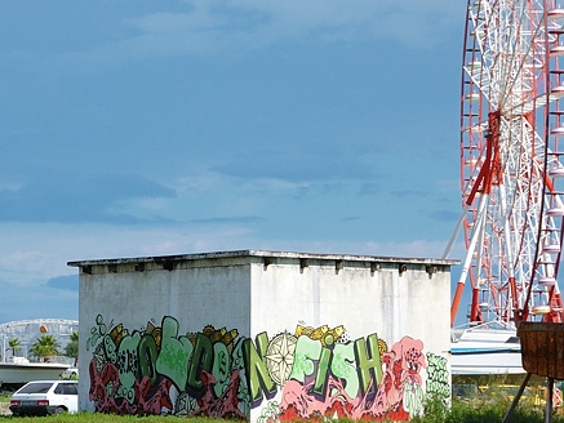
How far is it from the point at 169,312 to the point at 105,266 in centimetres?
373

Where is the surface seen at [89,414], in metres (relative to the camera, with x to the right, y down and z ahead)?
(-5.64, 5.96, 38.03)

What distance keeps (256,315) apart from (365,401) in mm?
4189

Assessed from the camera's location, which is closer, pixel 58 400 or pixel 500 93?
pixel 58 400

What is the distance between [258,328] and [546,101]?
19.2 m

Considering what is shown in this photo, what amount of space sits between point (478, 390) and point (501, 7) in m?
15.3

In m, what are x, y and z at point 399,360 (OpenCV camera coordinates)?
(3.45, 4.38, 38.36)

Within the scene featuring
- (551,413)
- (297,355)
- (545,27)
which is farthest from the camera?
(545,27)

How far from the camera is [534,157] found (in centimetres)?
5253

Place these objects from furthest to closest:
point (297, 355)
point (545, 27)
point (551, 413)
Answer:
point (545, 27) > point (297, 355) > point (551, 413)

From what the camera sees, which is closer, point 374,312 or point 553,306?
point 374,312

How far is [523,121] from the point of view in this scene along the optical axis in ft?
173

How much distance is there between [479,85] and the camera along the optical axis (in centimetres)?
5514

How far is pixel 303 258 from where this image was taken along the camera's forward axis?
3720 cm

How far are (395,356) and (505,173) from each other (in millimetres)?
17963

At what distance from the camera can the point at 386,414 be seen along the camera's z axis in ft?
123

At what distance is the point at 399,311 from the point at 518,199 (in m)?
17.1

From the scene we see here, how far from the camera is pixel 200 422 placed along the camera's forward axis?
34.6 metres

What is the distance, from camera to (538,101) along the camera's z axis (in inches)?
2011

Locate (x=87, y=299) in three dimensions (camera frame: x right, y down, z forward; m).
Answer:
(-6.34, 2.88, 42.26)

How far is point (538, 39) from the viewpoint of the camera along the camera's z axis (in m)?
50.5

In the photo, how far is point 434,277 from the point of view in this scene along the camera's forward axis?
39.8m

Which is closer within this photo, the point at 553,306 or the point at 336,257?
the point at 336,257
